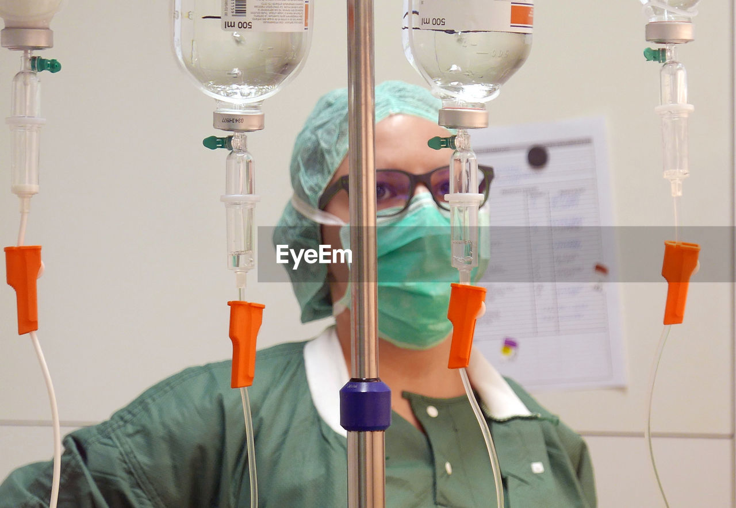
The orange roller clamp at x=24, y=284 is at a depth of 69.0 cm.
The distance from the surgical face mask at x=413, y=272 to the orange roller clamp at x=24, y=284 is 44.8 cm.
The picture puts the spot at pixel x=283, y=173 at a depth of 114.5 cm.
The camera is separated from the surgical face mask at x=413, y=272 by 106.0 cm.
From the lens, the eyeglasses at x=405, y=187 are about 106.9 cm away.
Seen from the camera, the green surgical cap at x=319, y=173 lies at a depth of 108.5 cm.
